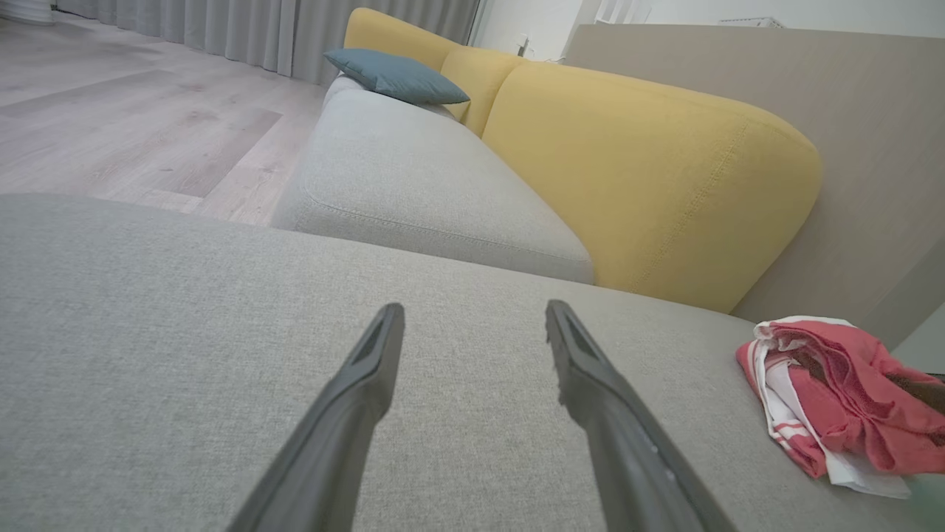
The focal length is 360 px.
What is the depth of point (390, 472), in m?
0.173
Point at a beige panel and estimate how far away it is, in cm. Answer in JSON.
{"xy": [849, 89], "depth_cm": 64.7}
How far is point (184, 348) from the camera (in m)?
0.192
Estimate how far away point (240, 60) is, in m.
2.891
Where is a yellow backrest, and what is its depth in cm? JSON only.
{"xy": [650, 170], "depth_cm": 66.6}
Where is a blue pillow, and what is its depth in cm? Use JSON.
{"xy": [395, 74], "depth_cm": 143.9}
